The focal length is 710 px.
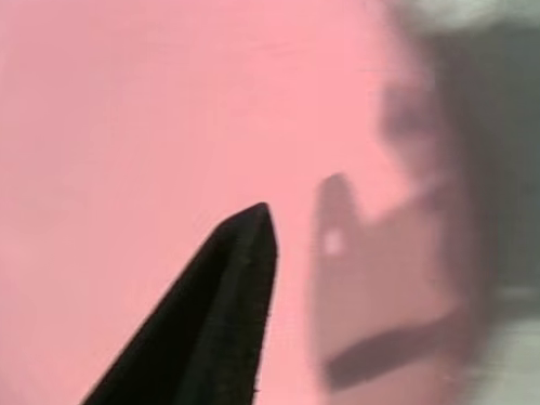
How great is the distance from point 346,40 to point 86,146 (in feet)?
0.292

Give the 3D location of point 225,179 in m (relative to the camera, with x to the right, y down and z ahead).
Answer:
(-0.011, -0.006, 0.200)

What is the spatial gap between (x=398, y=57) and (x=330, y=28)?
0.062 ft

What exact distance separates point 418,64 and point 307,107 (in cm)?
3.2

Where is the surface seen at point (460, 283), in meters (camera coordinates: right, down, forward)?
(0.047, 0.020, 0.170)

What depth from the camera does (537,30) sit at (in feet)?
0.499

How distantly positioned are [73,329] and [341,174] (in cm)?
11.0

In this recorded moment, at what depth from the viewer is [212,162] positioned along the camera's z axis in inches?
7.95

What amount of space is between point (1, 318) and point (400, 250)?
5.85 inches

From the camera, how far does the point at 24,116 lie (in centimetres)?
23.4

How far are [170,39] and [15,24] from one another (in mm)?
53

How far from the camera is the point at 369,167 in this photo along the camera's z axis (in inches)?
7.04

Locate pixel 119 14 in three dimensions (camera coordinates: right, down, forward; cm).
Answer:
(-3.9, -5.0, 20.9)

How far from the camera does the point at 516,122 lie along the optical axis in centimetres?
15.8

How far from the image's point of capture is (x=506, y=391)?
169mm

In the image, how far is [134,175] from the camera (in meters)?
0.217

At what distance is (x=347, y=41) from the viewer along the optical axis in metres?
0.176

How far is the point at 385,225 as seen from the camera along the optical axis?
0.588 ft
